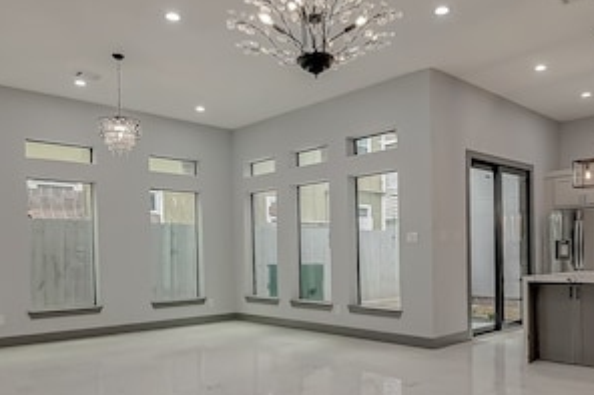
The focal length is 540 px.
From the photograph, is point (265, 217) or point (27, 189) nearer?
point (27, 189)

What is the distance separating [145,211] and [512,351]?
5.77 metres

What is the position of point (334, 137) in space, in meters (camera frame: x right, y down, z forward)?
(0.56, -0.82, 7.84)

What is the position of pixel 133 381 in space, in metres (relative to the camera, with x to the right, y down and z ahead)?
(-1.54, 1.78, 5.05)

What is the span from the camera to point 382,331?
22.6 ft

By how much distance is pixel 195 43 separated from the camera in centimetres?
595

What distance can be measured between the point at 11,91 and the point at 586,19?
23.0 feet

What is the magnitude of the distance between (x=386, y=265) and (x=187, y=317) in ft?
11.9

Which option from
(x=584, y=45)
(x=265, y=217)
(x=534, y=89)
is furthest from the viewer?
(x=265, y=217)

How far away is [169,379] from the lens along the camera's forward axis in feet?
16.7

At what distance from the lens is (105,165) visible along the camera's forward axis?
27.2 ft

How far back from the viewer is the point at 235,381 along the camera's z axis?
4.94 metres

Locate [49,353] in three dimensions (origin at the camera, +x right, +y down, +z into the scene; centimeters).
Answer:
(-302, 196, 665)

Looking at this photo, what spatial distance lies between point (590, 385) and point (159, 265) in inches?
258

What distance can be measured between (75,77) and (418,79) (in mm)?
4287

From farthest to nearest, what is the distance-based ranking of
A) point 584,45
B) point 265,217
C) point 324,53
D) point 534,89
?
point 265,217, point 534,89, point 584,45, point 324,53

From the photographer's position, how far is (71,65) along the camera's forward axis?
6.74 m

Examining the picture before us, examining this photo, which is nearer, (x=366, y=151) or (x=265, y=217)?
(x=366, y=151)

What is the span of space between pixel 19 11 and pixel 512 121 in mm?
6415

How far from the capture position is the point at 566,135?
919 centimetres

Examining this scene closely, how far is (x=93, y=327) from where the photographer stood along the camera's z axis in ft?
26.0

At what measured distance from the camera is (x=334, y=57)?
339 centimetres
